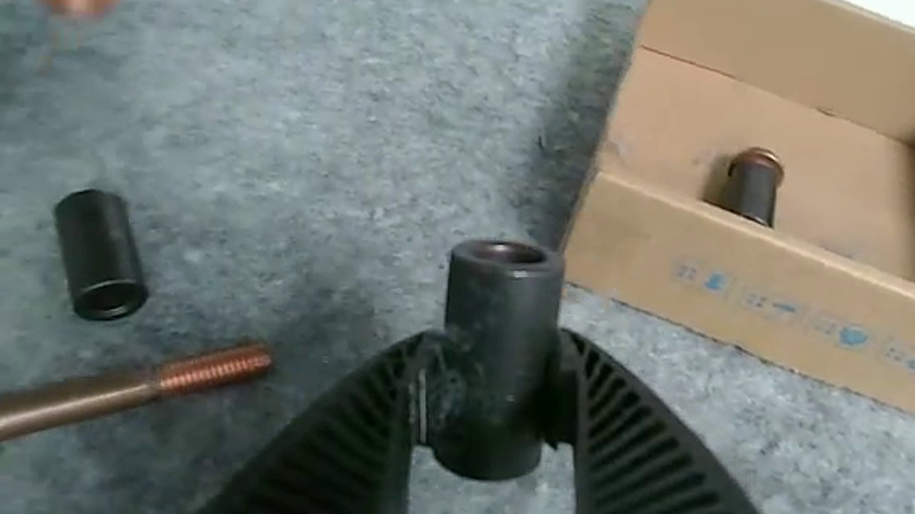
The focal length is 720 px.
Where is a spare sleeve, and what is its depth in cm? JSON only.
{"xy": [99, 253], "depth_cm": 19.2}
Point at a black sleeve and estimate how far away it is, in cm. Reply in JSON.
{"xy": [500, 292], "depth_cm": 11.1}
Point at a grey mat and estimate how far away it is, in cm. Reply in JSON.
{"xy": [321, 66], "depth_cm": 27.8}
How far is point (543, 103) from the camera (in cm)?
29.4
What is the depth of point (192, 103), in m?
0.250
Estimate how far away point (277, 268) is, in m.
0.216
